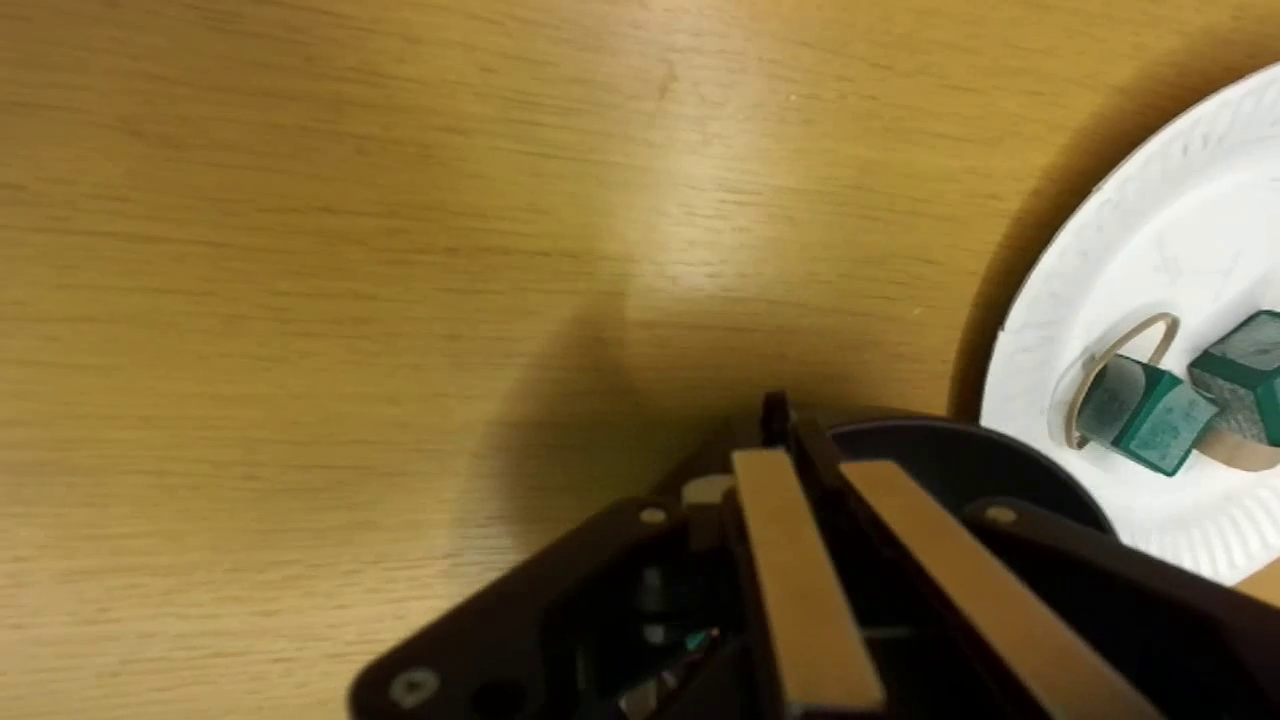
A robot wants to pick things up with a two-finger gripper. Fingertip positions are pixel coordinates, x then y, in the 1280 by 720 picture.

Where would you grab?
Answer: [[1072, 471], [1155, 334]]

